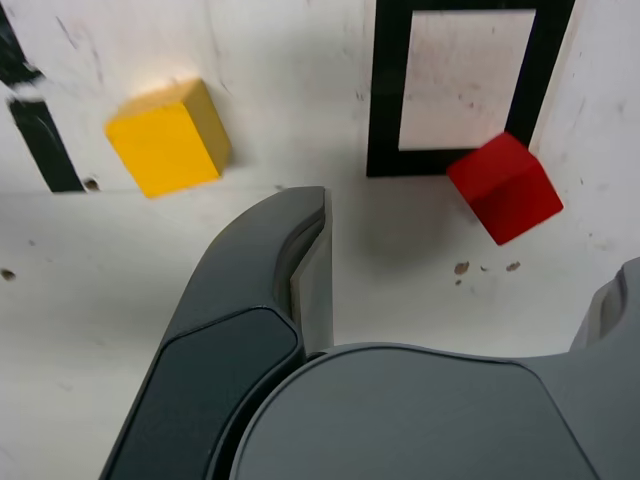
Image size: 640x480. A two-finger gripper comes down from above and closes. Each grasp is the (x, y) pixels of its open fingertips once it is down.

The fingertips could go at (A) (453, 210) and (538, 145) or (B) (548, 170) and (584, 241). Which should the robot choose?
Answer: A

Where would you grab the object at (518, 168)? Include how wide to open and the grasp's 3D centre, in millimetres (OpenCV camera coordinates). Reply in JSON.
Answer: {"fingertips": [[448, 212], [545, 150]], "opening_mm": 62, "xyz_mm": [105, -34, 228]}

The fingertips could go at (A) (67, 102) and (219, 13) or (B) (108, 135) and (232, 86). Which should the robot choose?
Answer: B

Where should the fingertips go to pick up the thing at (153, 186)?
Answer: [[105, 60], [233, 188]]

